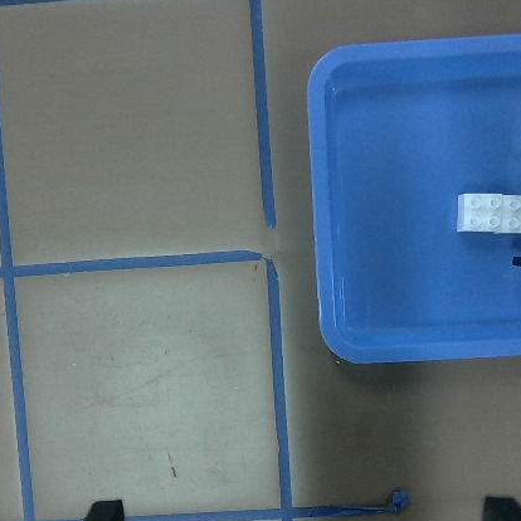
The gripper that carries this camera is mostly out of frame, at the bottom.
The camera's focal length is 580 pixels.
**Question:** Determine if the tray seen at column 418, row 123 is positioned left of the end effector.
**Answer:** no

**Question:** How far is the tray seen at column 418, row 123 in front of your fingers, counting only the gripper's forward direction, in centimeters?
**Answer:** I'd say 37.4 centimeters.

